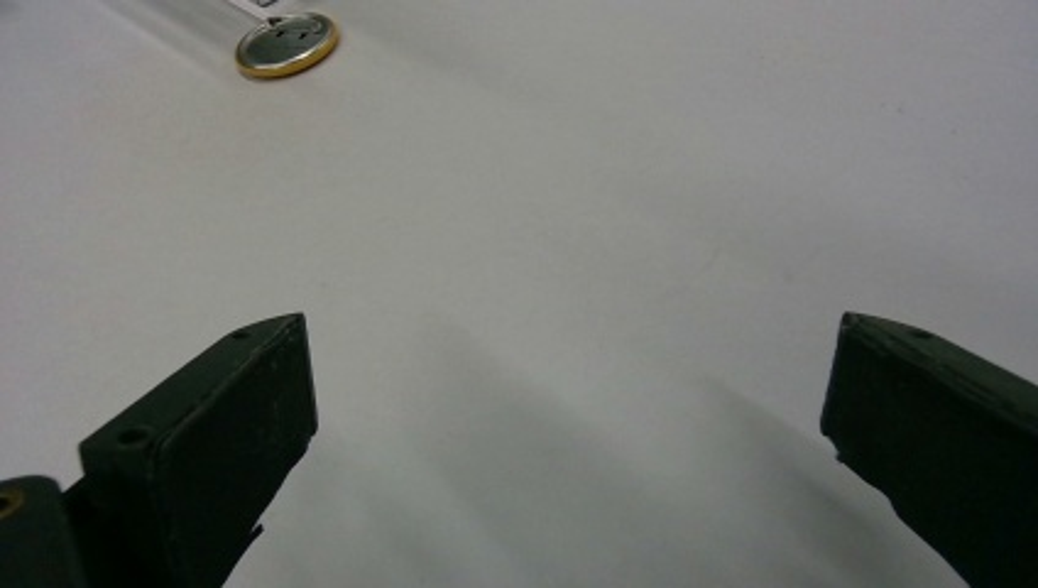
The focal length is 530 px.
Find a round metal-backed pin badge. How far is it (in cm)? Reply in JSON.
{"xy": [287, 45], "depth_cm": 22.1}
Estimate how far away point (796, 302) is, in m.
0.131
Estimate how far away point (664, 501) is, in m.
0.109
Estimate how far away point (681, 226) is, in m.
0.148
